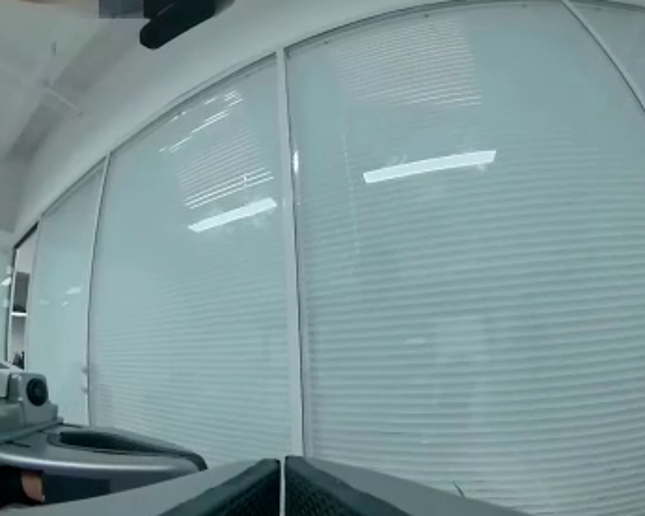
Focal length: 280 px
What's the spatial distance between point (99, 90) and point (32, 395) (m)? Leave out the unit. 2.507
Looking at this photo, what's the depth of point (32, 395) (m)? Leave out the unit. 0.106
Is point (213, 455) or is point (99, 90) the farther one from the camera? point (99, 90)
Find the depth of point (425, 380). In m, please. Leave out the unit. 0.574
